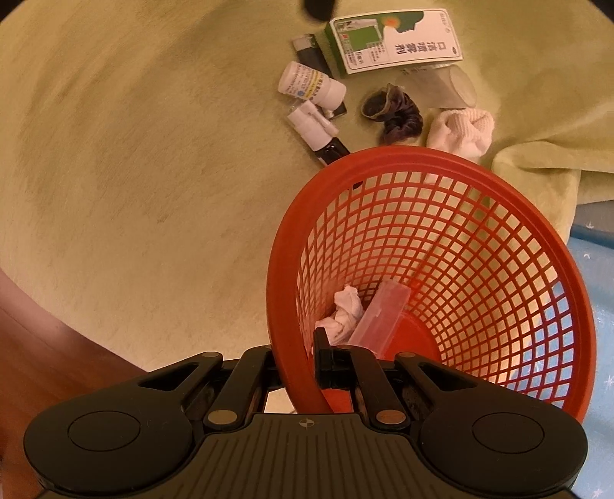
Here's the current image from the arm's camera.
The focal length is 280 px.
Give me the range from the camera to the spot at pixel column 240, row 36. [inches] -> about 5.9 inches
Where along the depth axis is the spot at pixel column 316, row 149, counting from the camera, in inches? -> about 7.7 inches
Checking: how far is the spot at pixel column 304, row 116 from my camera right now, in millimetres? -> about 178 millimetres
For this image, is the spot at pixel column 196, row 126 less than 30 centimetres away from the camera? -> yes
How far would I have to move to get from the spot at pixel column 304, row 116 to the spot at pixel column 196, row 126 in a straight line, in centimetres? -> about 7.3 centimetres
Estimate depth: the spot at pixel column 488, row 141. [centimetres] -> about 22.1 centimetres
